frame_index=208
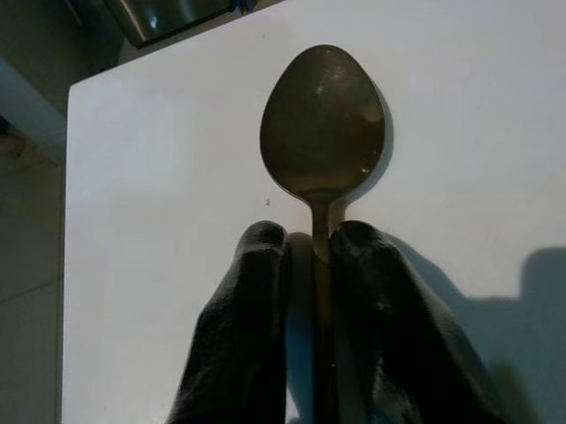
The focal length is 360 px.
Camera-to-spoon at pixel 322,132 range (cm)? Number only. 12.3
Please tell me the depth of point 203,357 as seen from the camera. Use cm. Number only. 6.1
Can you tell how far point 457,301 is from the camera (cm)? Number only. 9.8
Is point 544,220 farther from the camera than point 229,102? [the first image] no
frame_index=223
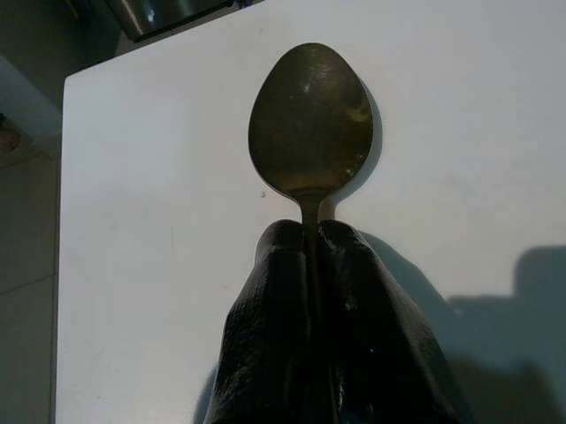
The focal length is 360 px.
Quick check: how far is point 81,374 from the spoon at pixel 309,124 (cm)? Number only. 11.5
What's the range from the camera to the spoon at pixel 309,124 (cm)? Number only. 12.3
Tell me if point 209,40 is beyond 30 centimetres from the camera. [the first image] no
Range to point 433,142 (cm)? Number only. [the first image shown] 12.1
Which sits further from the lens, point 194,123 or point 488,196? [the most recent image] point 194,123
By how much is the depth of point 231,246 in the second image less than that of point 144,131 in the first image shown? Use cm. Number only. 3.7
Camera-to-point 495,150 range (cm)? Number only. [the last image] 11.7
